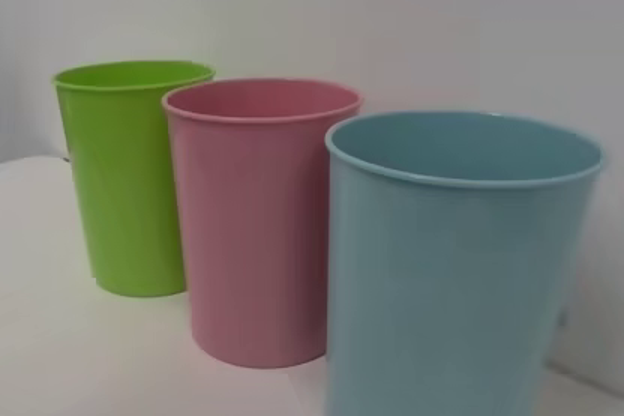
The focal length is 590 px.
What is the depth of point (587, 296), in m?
0.48
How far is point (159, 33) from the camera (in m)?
0.75
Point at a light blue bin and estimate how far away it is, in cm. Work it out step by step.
Pixel: (455, 293)
Opposite edges: (329, 301), (561, 301)
Size in pixels = 561 − 329 = 232 px
Real size ≈ 14.3 cm
Distance = focal length × real size ÷ size in pixels = 590 × 14.3 ÷ 232 = 36.4 cm
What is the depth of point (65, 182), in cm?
99.3
